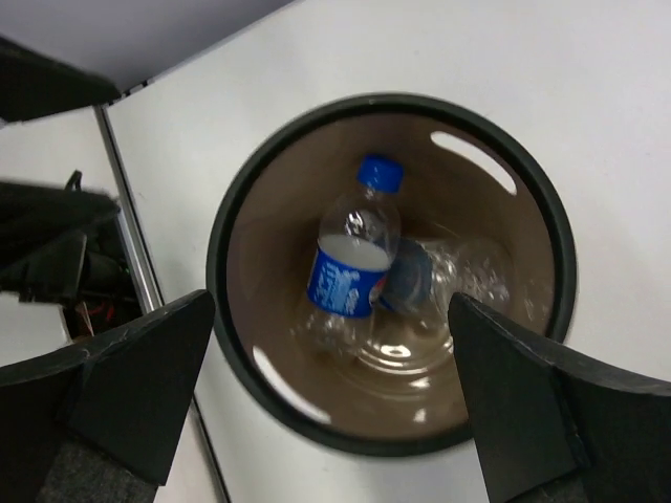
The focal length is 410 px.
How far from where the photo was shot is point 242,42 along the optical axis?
57.1 cm

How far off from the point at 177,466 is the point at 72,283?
8.97 inches

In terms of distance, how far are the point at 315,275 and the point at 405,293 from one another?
0.08 metres

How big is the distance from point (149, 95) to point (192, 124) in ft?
0.29

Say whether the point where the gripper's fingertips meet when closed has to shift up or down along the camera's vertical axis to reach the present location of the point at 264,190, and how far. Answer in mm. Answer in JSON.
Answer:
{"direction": "up", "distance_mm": 55}

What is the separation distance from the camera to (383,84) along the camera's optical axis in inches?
20.39

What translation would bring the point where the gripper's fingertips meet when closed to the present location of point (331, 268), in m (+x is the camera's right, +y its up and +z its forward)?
(-0.003, 0.005, 0.141)

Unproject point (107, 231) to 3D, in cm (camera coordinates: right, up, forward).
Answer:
(-30.8, 2.3, 53.0)

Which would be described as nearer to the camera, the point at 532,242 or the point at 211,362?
the point at 532,242

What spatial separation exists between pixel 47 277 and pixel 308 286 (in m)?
0.27

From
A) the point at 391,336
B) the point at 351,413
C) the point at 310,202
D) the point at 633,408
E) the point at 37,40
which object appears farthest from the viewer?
the point at 37,40

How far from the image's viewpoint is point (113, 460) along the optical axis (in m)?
0.09

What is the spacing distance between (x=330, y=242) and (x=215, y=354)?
26.5cm

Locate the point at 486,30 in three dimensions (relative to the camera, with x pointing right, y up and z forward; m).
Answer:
(0.178, 0.273, 0.511)

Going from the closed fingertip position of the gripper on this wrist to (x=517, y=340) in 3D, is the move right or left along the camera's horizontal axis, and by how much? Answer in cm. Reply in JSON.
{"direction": "right", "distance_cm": 4.7}

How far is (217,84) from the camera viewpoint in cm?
56.2

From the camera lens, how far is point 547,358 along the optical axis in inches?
3.34

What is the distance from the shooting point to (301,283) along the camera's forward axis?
0.32 m

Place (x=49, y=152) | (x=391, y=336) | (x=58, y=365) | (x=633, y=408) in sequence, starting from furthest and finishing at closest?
(x=49, y=152), (x=391, y=336), (x=58, y=365), (x=633, y=408)

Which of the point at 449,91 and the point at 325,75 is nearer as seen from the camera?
the point at 449,91

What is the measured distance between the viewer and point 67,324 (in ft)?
1.70

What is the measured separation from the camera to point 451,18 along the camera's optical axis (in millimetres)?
523

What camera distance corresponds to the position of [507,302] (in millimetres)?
257

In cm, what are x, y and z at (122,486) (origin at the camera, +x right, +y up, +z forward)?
(-5.0, -5.4, 9.2)

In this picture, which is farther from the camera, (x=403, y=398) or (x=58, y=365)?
(x=403, y=398)

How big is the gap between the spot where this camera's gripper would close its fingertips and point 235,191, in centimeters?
11.8

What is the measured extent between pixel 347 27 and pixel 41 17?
0.37m
